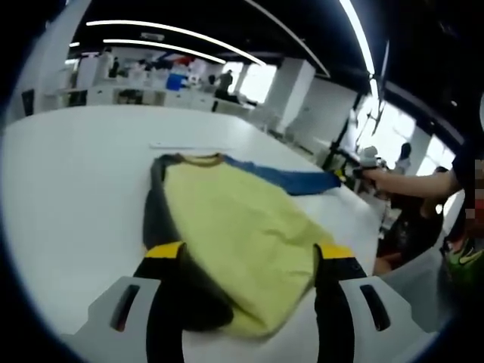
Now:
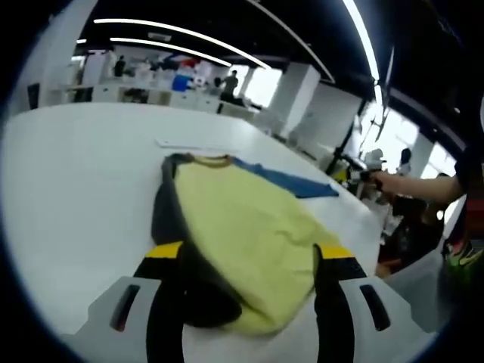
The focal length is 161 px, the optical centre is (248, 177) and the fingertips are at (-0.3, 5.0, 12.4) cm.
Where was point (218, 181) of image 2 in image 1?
[208, 181]
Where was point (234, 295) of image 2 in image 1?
[225, 299]
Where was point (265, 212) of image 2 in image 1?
[256, 210]
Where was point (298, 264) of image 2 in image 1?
[292, 264]
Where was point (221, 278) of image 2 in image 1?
[212, 281]
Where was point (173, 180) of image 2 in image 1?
[162, 182]
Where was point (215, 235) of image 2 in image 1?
[205, 237]
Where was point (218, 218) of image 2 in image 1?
[208, 219]
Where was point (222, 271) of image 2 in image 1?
[213, 274]
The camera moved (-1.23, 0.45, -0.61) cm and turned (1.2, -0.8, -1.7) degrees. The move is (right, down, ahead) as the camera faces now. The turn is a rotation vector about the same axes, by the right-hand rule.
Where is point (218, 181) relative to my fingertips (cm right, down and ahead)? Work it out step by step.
In image 1: (208, 181)
Lens distortion: small
Without the rotation = (208, 181) rotated by (-1.2, 0.8, 1.7) degrees = (210, 183)
Parallax in x = 210 − 218 = -8 px, too small to triangulate
Depth by eye ≈ 34.3 cm
Right of the camera = (x − centre x) × depth ÷ focal length = (218 − 248) × 34.3 ÷ 161 = -6.4 cm
Down from the camera = (y − centre y) × depth ÷ focal length = (181 − 177) × 34.3 ÷ 161 = 0.9 cm
Offset = (right, down, depth) − fingertips = (-6.4, 0.9, 34.3) − (-0.3, 5.0, 12.4) = (-6.1, -4.1, 21.9) cm
Would closing now pinch that exact spot? no
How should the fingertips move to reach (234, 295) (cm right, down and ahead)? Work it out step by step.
In image 1: (225, 299)
Lens distortion: too large to triangulate
Depth by eye ≈ 13.5 cm
Right of the camera ≈ -1.4 cm
Down from the camera ≈ 12.4 cm
Offset = (right, down, depth) − fingertips = (-1.4, 12.4, 13.5) − (-0.3, 5.0, 12.4) = (-1.1, 7.4, 1.1) cm
Would closing now pinch that exact spot? no
